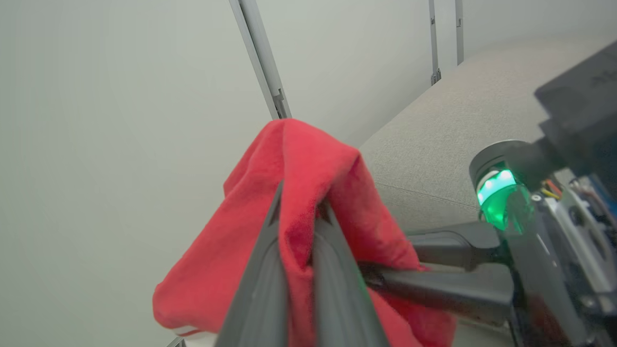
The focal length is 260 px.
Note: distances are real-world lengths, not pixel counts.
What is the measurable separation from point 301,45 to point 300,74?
0.085 m

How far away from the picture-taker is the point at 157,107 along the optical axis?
545mm

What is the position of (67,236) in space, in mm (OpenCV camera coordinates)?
(-455, 120, 473)

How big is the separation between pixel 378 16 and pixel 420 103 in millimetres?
524

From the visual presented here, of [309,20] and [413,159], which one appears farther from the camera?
[309,20]

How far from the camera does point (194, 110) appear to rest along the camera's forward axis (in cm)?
60.2

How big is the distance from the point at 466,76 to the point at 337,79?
1.353 ft

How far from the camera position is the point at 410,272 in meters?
0.119

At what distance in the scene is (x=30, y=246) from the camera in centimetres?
43.6

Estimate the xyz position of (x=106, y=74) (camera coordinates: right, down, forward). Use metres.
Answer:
(-0.380, -0.186, 0.471)

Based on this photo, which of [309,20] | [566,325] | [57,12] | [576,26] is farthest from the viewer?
[576,26]

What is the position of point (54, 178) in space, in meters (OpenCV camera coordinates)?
(-0.455, 0.010, 0.445)

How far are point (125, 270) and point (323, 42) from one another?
837 mm

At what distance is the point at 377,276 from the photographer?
0.385 feet

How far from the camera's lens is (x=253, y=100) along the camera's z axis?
0.708m

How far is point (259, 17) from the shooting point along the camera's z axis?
26.34 inches

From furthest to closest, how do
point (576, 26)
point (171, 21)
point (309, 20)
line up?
point (576, 26), point (309, 20), point (171, 21)

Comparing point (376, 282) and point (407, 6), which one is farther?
point (407, 6)

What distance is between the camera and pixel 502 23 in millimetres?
1166

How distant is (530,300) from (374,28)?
3.698ft

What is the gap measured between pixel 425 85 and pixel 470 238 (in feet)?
4.997

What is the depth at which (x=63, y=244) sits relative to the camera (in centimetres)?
47.0

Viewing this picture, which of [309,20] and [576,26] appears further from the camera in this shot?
[576,26]
